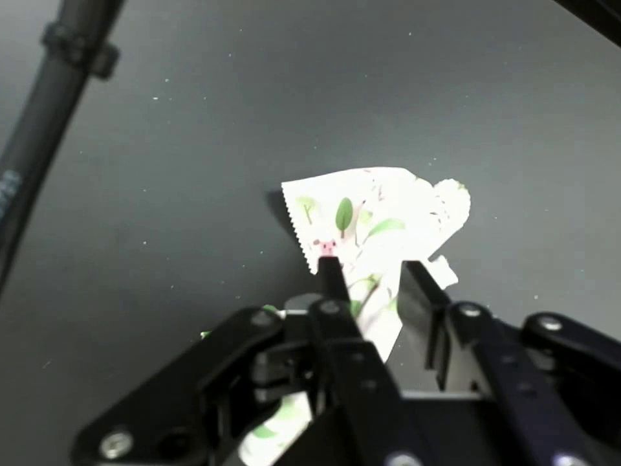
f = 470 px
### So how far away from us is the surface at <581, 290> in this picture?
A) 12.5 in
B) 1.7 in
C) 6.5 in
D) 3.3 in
A

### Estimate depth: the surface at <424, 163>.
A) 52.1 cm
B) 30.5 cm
B

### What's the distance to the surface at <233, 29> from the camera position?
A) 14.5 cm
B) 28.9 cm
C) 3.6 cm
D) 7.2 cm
B

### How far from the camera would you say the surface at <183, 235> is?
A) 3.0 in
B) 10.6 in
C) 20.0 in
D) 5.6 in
B

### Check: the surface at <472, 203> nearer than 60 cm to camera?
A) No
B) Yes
B

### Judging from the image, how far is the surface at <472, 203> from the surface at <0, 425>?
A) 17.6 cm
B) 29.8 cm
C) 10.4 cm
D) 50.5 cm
B

